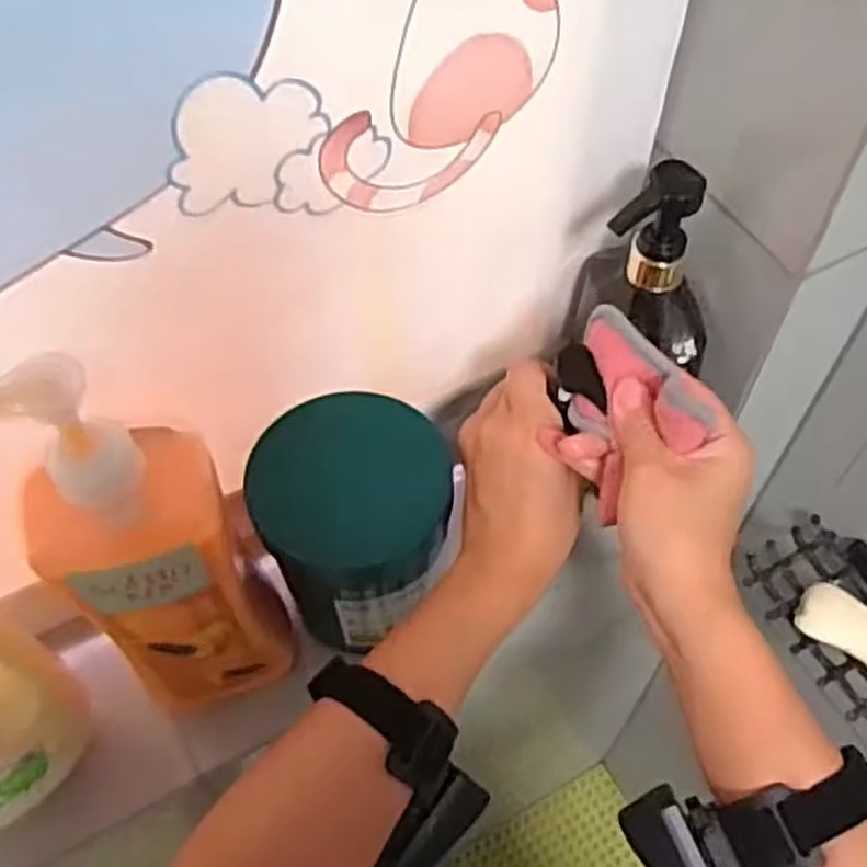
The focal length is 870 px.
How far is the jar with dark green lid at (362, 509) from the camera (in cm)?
51.5
